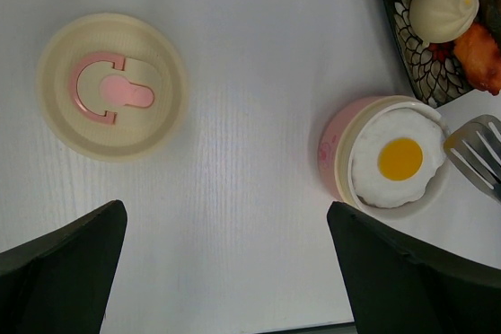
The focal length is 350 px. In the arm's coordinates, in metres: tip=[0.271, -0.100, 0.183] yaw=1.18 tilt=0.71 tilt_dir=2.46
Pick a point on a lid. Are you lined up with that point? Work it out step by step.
Lid: pixel (113, 91)
Spot straight below the gripper: (185, 151)
Offset right in the picture ≈ -0.057 m
Offset up in the picture ≈ 0.052 m
Picture right, in the arm's axes = (cos(yaw), sin(yaw)) = (cos(1.18), sin(1.18)) = (0.381, 0.925)
Picture up, in the arm's axes = (-sin(yaw), cos(yaw)) = (-0.925, 0.381)
Move = offset right × picture right + offset up × picture up = -0.057 × (0.381, 0.925) + 0.052 × (-0.925, 0.381) = (-0.070, -0.033) m
Goal = tip + move = (0.271, -0.100) + (-0.070, -0.033) = (0.201, -0.133) m
Distance to move = √((-0.070)² + (-0.033)²) = 0.077 m
Lined up (within 0.02 m)? 0.077 ≥ 0.02, so no
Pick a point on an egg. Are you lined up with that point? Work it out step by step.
Egg: pixel (397, 153)
Spot straight below the gripper: (185, 151)
Offset right in the picture ≈ 0.179 m
Offset up in the picture ≈ 0.001 m
Picture right, in the arm's axes = (cos(yaw), sin(yaw)) = (cos(1.18), sin(1.18)) = (0.381, 0.925)
Picture up, in the arm's axes = (-sin(yaw), cos(yaw)) = (-0.925, 0.381)
Move = offset right × picture right + offset up × picture up = 0.179 × (0.381, 0.925) + 0.001 × (-0.925, 0.381) = (0.067, 0.166) m
Goal = tip + move = (0.271, -0.100) + (0.067, 0.166) = (0.338, 0.066) m
Distance to move = √(0.067² + 0.166²) = 0.179 m
Lined up (within 0.02 m)? 0.179 ≥ 0.02, so no
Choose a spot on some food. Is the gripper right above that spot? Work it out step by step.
Food: pixel (477, 49)
Spot straight below the gripper: (185, 151)
Offset right in the picture ≈ 0.270 m
Offset up in the picture ≈ 0.095 m
Picture right, in the arm's axes = (cos(yaw), sin(yaw)) = (cos(1.18), sin(1.18)) = (0.381, 0.925)
Picture up, in the arm's axes = (-sin(yaw), cos(yaw)) = (-0.925, 0.381)
Move = offset right × picture right + offset up × picture up = 0.270 × (0.381, 0.925) + 0.095 × (-0.925, 0.381) = (0.015, 0.286) m
Goal = tip + move = (0.271, -0.100) + (0.015, 0.286) = (0.286, 0.186) m
Distance to move = √(0.015² + 0.286²) = 0.286 m
Lined up (within 0.02 m)? 0.286 ≥ 0.02, so no
